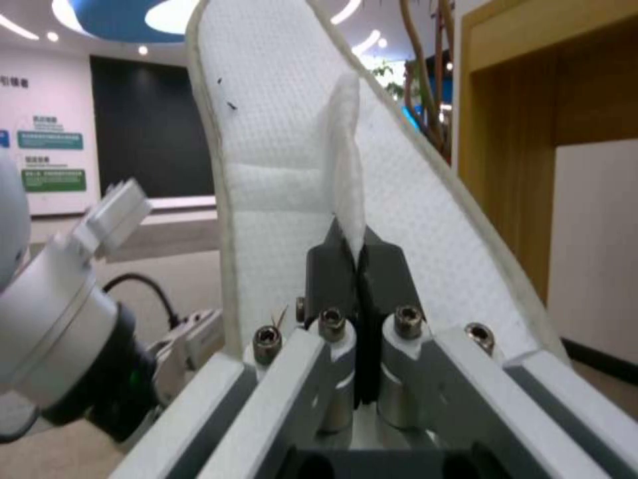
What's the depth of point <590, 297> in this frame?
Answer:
1091 millimeters
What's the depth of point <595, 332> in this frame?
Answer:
1089 millimeters
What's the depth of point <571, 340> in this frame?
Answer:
1156 millimeters
